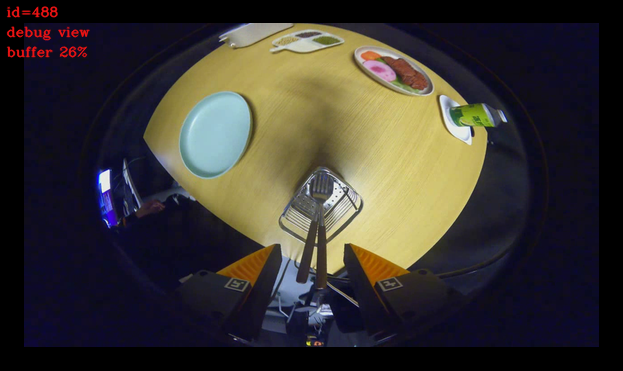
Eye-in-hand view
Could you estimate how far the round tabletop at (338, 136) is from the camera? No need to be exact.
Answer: The depth is 239mm.
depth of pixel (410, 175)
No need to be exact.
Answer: It's 246mm away.
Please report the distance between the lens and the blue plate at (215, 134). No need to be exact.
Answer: The blue plate at (215, 134) sits about 241mm away.
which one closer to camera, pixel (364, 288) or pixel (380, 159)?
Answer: Should be pixel (364, 288).
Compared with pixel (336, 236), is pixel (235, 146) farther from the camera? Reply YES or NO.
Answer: NO
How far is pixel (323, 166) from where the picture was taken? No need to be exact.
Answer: Around 256mm.
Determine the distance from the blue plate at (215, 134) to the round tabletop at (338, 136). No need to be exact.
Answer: Around 255mm.
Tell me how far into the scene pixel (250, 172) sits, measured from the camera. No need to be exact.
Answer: 270mm, roughly.
